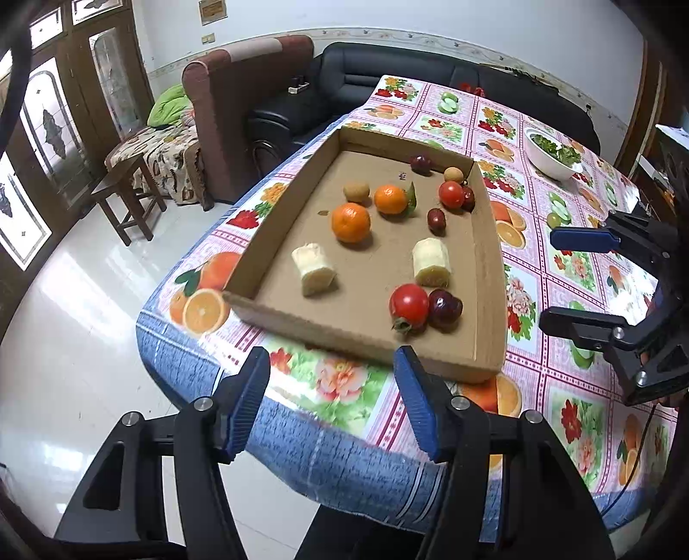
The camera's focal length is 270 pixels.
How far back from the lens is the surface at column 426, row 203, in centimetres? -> 28.9 cm.
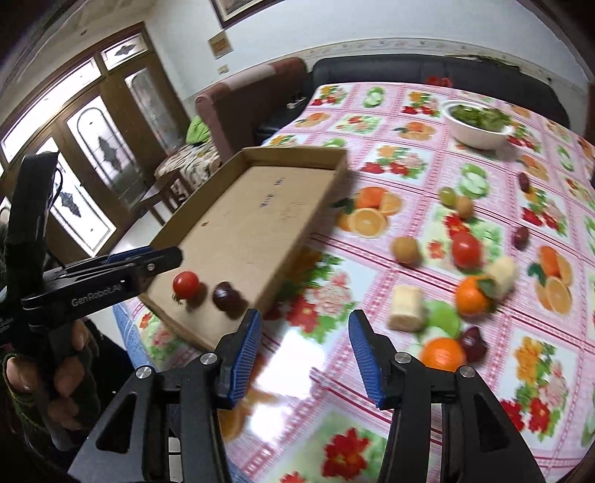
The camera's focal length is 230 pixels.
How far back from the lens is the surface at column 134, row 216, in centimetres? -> 242.3 cm.
